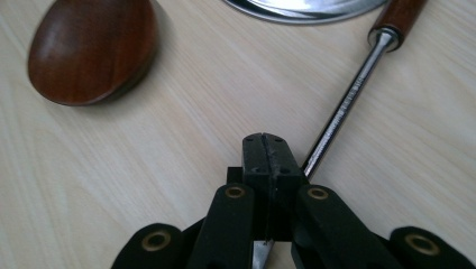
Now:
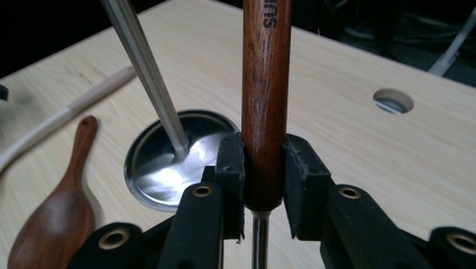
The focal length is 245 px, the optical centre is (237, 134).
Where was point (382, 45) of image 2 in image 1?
out of view
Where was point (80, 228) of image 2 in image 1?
[137, 31]
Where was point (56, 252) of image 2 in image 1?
[103, 65]
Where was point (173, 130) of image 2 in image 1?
out of view
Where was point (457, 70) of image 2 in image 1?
out of view
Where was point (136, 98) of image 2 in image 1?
out of view
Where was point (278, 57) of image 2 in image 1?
moved
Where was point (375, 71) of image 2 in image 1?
out of view
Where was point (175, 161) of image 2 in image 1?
out of view
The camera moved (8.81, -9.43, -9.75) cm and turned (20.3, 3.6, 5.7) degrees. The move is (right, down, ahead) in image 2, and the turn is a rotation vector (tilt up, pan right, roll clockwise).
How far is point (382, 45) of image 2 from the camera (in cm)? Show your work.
Same point in image 1: out of view, so can't triangulate
Depth: about 134.5 cm
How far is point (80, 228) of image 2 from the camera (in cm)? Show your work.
Same point in image 1: (137, 31)
Lens distortion: small
With the camera's turn undone = (137, 31) rotated by (-20.3, -3.6, -5.7) degrees = (121, 132)
Disparity in y = 132 - 228 = -96 px
Pixels from centre = 132 - 134 = -2 px
Depth = (focal length * move down - pixels from centre * move ahead) / disparity = (245 * (-9.43) - (-2) * (-9.75)) / (-96) = (-2310.35 - 19.5) / (-96) = -2329.85 / (-96) = 24.3 cm
